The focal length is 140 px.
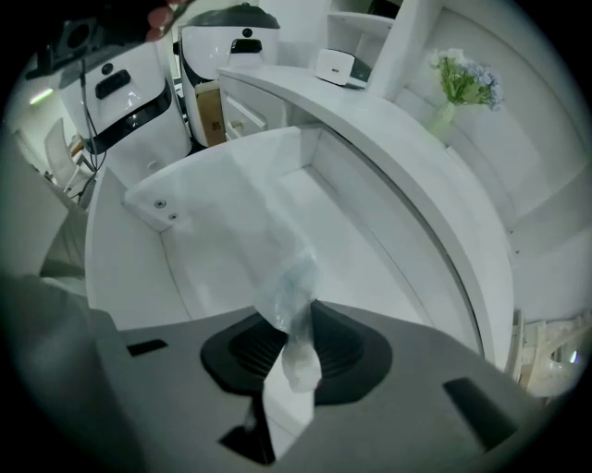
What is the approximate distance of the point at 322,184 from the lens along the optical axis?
245 mm

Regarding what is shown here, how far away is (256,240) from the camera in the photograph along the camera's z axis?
0.182 meters

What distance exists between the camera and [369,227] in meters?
0.218

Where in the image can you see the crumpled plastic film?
(291, 291)

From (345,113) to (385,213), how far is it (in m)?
0.142

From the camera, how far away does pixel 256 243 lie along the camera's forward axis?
18.0cm

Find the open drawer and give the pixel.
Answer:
[125, 263]

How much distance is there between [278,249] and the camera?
182 millimetres

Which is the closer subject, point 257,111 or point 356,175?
point 356,175

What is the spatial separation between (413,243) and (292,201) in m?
0.189

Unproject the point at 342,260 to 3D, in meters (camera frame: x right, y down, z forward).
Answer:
(0.064, 0.041, 0.191)

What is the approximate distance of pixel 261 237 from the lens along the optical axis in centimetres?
18.5

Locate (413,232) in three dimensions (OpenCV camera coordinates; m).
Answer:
(0.152, 0.000, 0.154)

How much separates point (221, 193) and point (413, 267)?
0.309 metres

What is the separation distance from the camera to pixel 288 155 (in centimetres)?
20.9

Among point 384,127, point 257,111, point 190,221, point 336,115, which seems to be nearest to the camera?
point 336,115

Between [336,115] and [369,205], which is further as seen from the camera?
[369,205]

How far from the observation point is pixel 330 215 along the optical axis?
219 mm

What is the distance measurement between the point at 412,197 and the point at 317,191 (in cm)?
15.7
